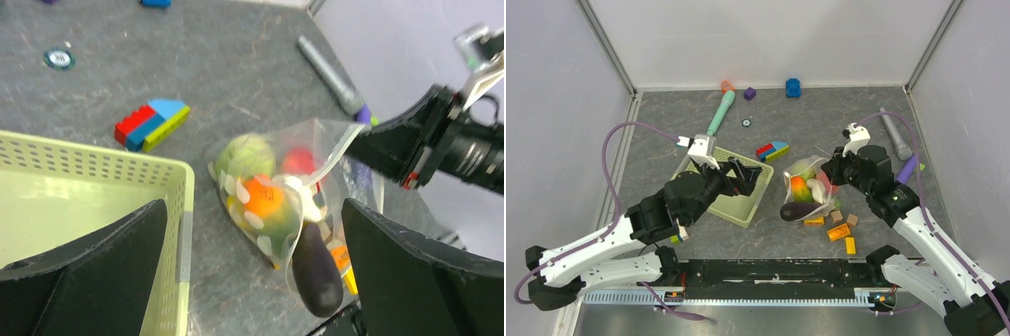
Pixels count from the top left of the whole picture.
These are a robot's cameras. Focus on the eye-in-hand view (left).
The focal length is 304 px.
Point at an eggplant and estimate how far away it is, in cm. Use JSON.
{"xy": [317, 269], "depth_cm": 28.1}
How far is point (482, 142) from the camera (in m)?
0.28
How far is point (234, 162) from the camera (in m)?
0.41
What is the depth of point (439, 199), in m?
0.73
